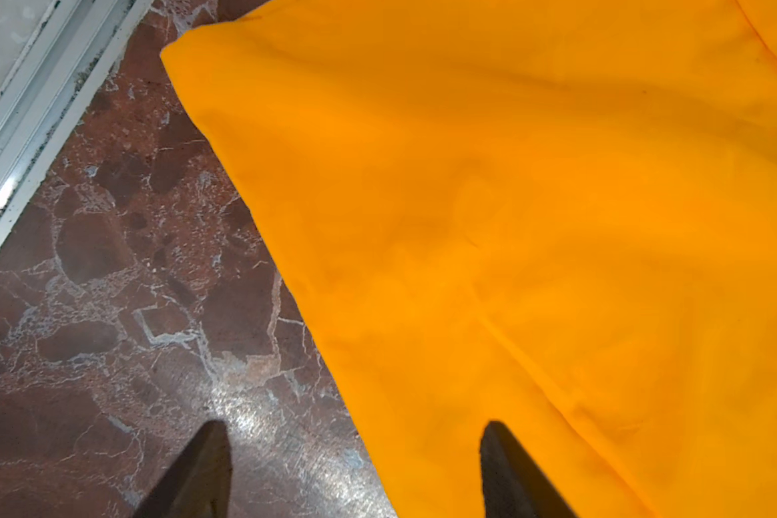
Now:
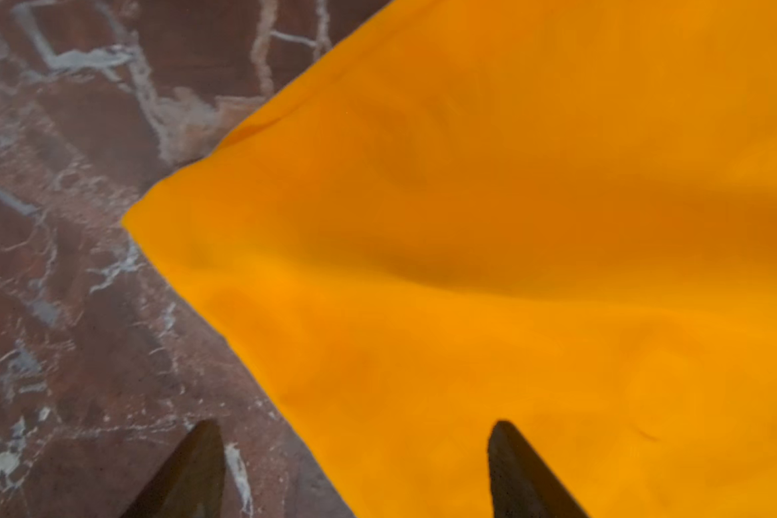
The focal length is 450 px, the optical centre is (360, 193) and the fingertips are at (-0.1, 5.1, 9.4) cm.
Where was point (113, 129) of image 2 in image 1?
[184, 376]
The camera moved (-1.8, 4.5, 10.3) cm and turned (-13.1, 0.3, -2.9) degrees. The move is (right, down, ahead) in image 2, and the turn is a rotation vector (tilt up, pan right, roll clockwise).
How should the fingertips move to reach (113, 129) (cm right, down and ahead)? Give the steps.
Same point in image 1: (184, 376)
Lens distortion: small, but non-square pixels can throw off triangulation
Depth ≈ 13.0 cm
Right of the camera = (x - centre x) · depth / focal length = (113 - 360) · 13.0 / 450 = -7.1 cm
Down from the camera = (y - centre y) · depth / focal length = (129 - 193) · 13.0 / 450 = -1.8 cm
From the fingertips = (right, down, depth) - fingertips = (-7.1, -1.8, 13.0) - (-0.1, 5.1, 9.4) = (-7.0, -6.9, 3.6) cm
Between the fingers? no
